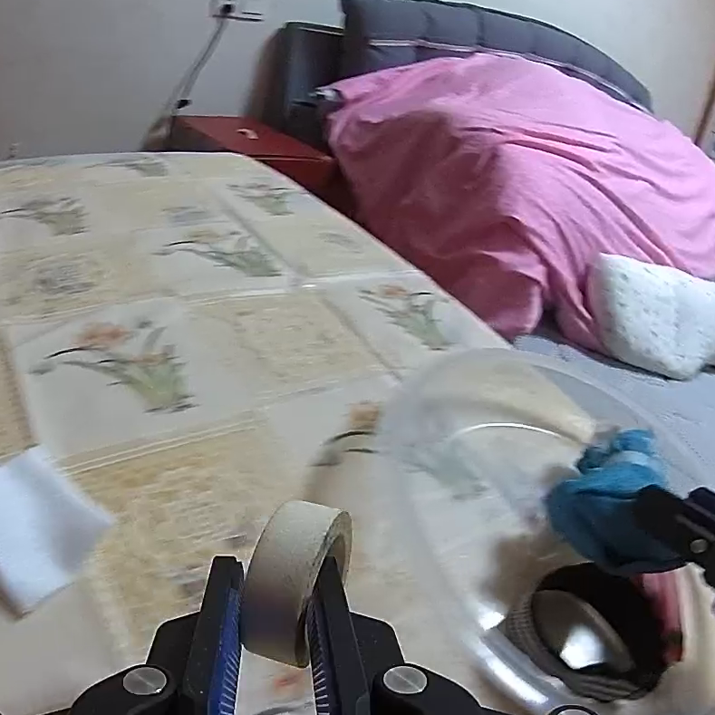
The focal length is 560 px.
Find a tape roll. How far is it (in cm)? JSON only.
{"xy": [303, 536], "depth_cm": 11.7}
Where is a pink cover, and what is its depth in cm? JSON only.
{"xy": [499, 173], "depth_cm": 94.2}
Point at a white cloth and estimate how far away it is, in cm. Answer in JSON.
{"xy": [36, 525], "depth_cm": 18.9}
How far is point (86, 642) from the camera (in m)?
0.17
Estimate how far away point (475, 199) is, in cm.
98.3
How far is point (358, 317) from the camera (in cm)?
35.2
